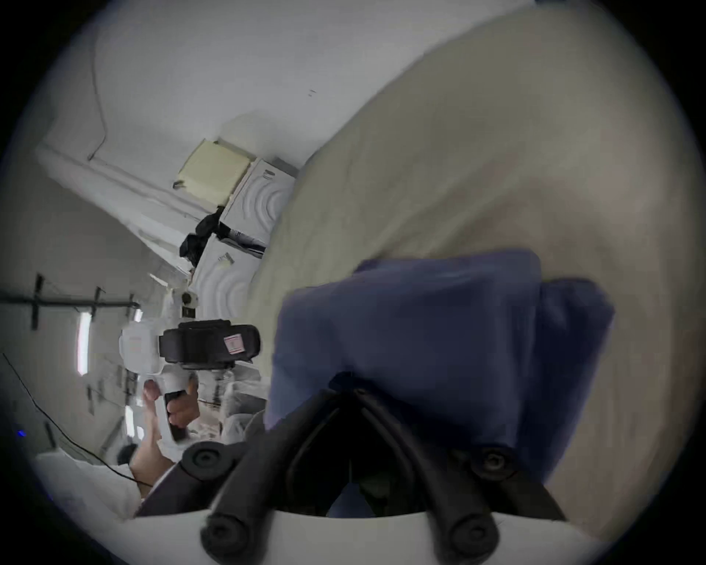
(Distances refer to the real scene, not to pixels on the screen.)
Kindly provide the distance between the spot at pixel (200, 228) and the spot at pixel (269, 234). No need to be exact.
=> I get 48 cm.
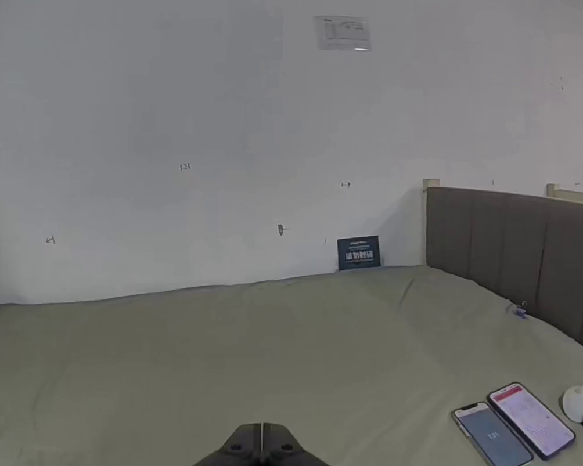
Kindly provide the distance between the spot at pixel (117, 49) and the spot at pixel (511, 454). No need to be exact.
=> I get 163 cm.
